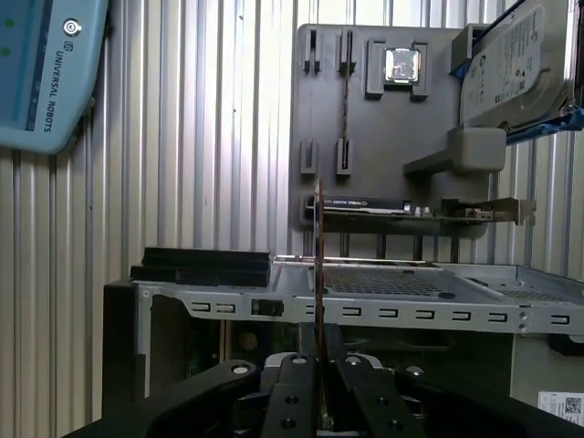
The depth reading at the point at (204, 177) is 15.0 inches.
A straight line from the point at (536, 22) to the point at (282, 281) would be 10.3 inches long.
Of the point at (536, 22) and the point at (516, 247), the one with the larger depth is the point at (516, 247).
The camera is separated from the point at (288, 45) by 14.8 inches.
